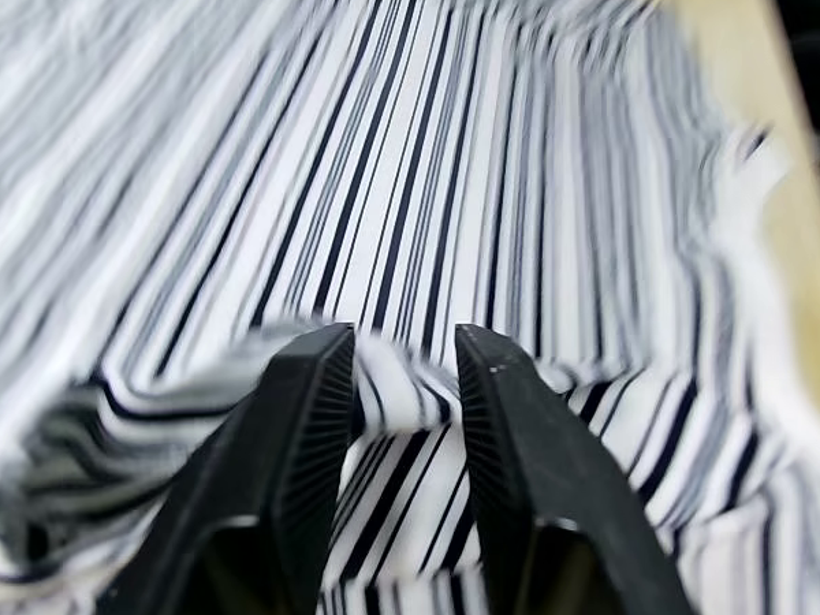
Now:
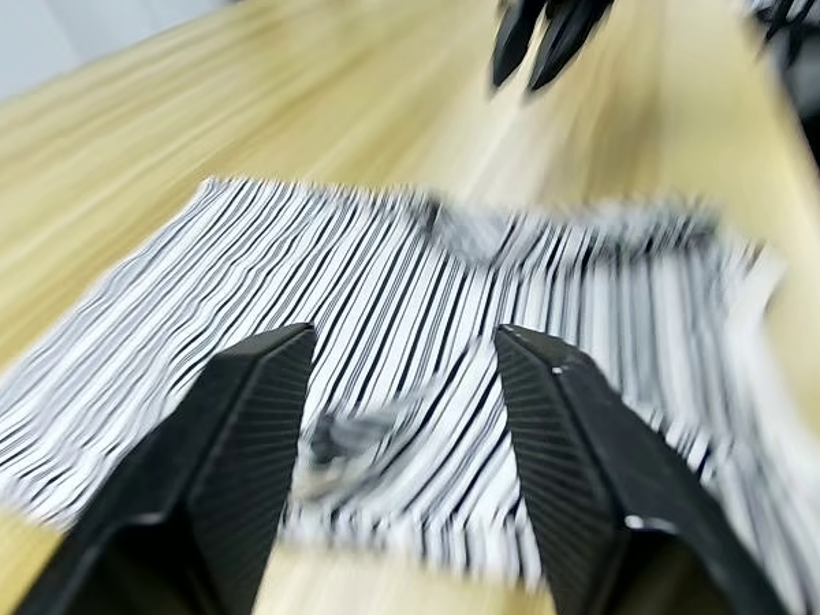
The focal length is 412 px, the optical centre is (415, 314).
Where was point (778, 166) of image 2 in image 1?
[755, 40]
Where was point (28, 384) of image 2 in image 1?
out of view
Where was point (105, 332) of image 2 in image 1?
out of view
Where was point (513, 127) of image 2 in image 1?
out of view
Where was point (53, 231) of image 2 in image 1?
out of view
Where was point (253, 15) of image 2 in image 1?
out of view
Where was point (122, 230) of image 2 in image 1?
out of view
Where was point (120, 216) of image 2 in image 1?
out of view
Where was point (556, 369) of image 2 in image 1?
on the gripper
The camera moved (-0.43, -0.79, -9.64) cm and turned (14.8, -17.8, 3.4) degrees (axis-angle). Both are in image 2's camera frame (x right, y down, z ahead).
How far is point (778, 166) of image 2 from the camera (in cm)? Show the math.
Same point in image 1: (755, 40)
Lens distortion: small
Corrected for the turn = (755, 40) rotated by (-14.8, 17.8, -3.4) degrees = (940, 81)
Parallax in x = 940 - 778 = 162 px
Pixels from centre = 940 - 415 = 525 px
Depth = (focal length * move right - pixels from centre * move ahead) / parallax = (412 * (-0.43) - 525 * (-9.64)) / 162 = (-177.16 - (-5061)) / 162 = 4883.84 / 162 = 30.1 cm
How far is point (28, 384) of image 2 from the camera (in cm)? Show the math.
Same point in image 1: out of view, so can't triangulate
Depth ≈ 25.8 cm
